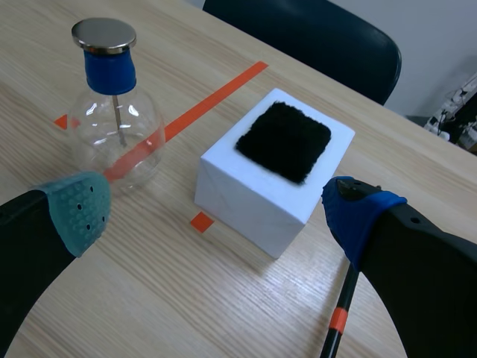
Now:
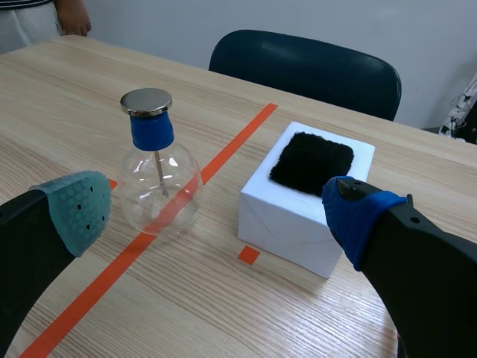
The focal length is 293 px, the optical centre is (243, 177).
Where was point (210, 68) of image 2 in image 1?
[204, 8]
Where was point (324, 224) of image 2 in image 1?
[284, 208]
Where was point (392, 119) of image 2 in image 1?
[382, 103]
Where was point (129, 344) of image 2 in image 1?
[57, 296]
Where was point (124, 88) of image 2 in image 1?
[102, 11]
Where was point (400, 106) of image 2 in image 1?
[395, 90]
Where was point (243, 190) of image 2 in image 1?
[204, 155]
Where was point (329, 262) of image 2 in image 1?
[281, 244]
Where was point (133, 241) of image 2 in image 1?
hidden
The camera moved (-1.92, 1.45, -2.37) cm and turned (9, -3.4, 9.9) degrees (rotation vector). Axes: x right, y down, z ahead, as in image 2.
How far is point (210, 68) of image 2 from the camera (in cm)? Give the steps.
Match in image 1: (204, 8)
Lens distortion: small
With the camera's turn undone = (204, 8) rotated by (-9, 3.4, -9.9) degrees = (201, 72)
Parallax in x = 201 − 210 = -9 px, too small to triangulate
Estimated depth ≈ 71.7 cm
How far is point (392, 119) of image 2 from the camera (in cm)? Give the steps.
Match in image 1: (382, 103)
Lens distortion: small
With the camera's turn undone = (382, 103) rotated by (-9, 3.4, -9.9) degrees = (388, 125)
Parallax in y = 125 − 119 = 6 px, too small to triangulate
Estimated depth ≈ 57.9 cm
